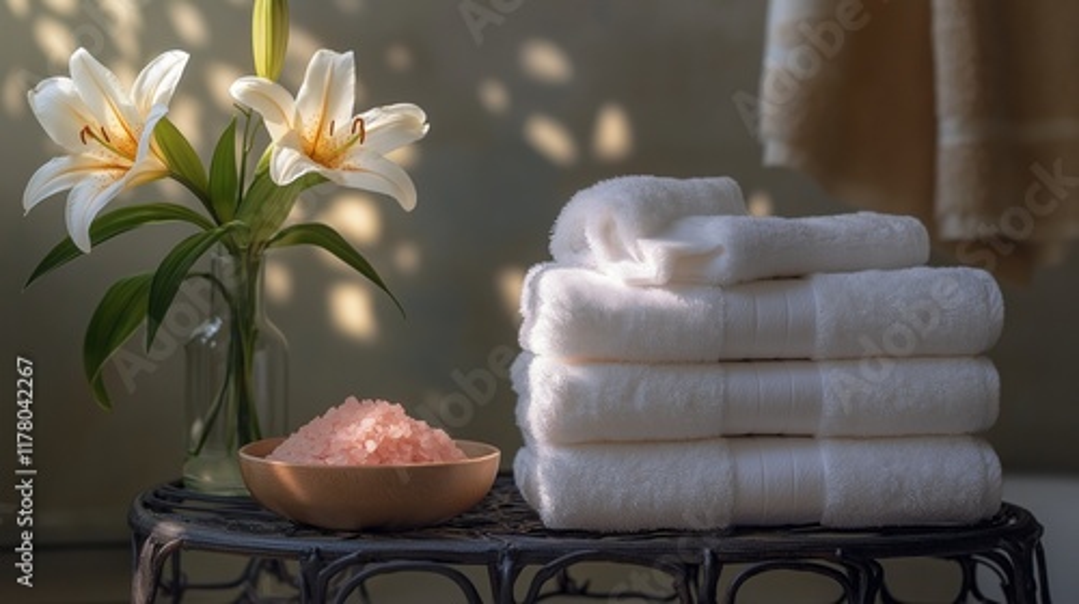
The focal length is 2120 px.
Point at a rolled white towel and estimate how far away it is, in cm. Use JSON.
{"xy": [752, 400], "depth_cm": 140.9}
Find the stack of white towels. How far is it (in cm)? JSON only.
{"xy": [749, 367], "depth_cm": 142.3}
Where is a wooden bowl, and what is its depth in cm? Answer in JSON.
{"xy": [370, 488], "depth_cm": 137.8}
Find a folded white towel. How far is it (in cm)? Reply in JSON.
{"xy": [760, 484], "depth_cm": 140.1}
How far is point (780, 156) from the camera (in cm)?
176.1
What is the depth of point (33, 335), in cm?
171.2
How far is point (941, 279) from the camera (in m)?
1.441
